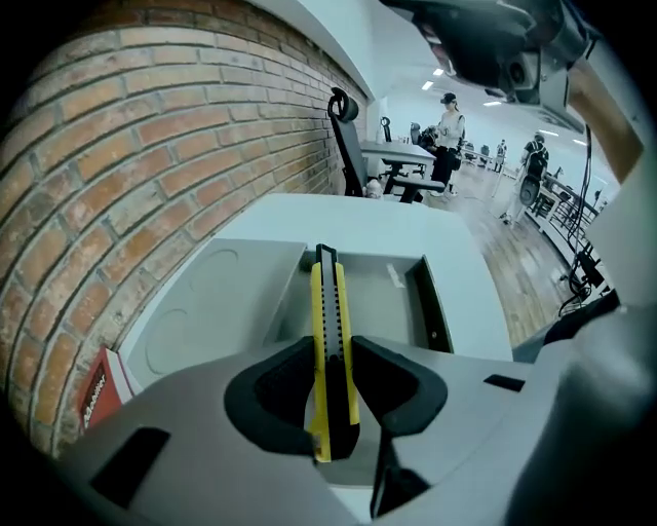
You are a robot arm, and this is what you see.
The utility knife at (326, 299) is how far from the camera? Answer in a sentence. Looking through the camera, the utility knife at (326, 299) is about 114 mm away.
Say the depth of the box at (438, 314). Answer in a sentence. The box at (438, 314) is at a depth of 136 mm.
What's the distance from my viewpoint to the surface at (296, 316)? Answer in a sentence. The surface at (296, 316) is at a depth of 174 mm.
